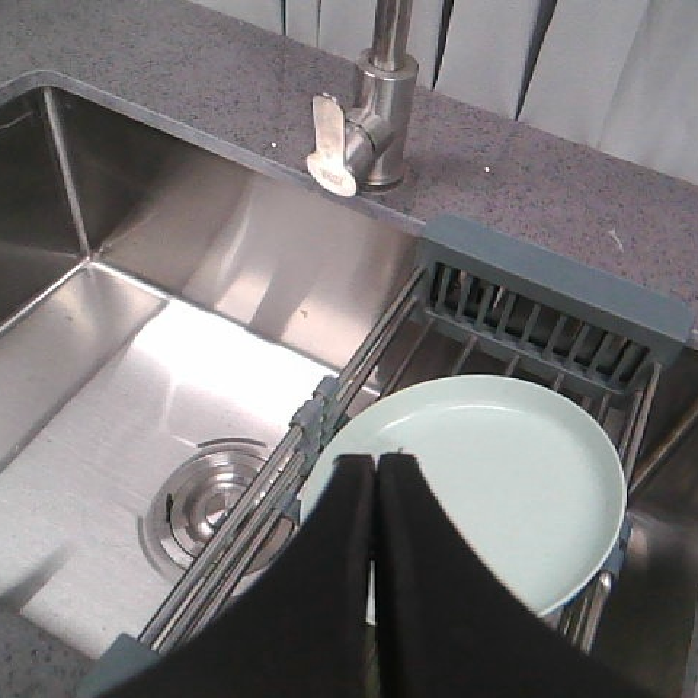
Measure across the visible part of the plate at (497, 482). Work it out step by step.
Actual size ≈ 17.4 cm
Opposite edges: (348, 423), (618, 531)
Size in pixels = √((618 - 348)² + (531 - 423)²) = 291 px
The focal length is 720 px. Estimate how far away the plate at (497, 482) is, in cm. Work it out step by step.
Distance = focal length · actual size / size in pixels = 720 · 17.4 / 291 = 43.1 cm
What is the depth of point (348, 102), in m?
0.62
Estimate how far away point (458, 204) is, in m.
0.54
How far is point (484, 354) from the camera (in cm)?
55.0
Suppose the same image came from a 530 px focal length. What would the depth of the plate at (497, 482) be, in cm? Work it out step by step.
Distance = focal length · actual size / size in pixels = 530 · 17.4 / 291 = 31.7 cm
